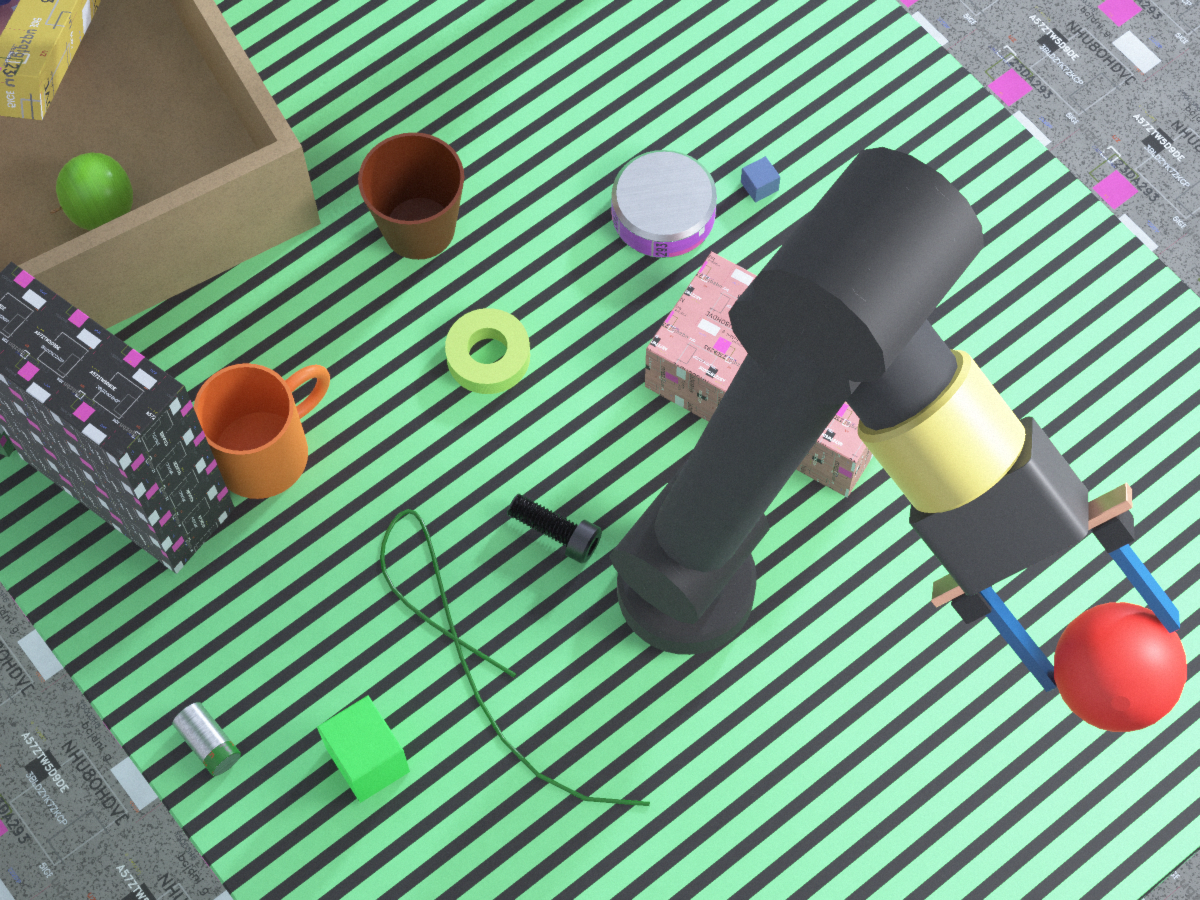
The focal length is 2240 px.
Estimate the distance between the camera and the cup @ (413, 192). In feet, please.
6.0
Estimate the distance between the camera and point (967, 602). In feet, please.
4.2
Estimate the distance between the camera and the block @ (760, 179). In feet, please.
6.0
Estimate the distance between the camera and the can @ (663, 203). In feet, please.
5.9
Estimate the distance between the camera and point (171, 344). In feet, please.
5.9
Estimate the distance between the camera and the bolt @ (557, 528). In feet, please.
5.6
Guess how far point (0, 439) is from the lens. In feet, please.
5.7
